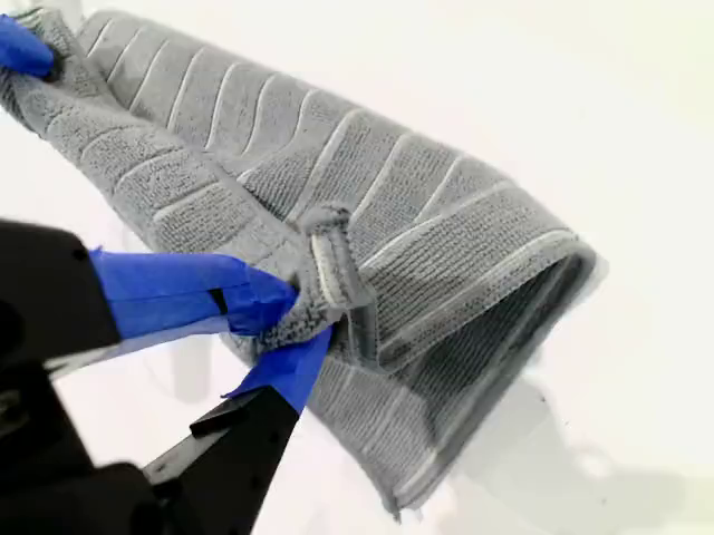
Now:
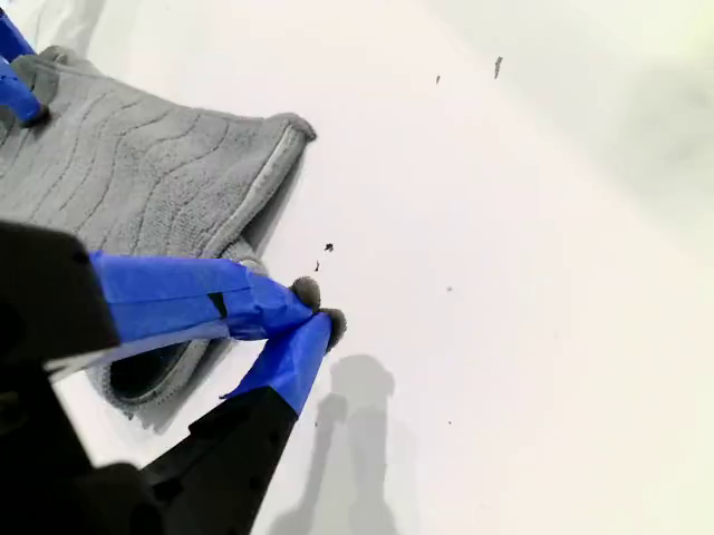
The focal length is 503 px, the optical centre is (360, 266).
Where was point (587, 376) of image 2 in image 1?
out of view
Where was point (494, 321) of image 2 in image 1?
out of view
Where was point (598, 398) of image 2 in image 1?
out of view
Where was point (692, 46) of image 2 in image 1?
out of view
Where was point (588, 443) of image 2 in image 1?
out of view
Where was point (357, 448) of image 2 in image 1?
[644, 505]
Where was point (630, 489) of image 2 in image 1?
out of view
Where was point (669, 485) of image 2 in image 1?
out of view
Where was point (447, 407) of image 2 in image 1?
out of view
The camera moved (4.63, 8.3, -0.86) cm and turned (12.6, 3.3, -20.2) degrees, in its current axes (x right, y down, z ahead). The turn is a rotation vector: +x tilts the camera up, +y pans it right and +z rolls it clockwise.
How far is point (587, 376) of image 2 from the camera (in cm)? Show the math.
Match in image 1: out of view, so can't triangulate
Estimated depth ~ 13.2 cm
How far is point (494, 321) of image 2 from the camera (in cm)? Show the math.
Match in image 1: out of view, so can't triangulate
Estimated depth ~ 14.8 cm
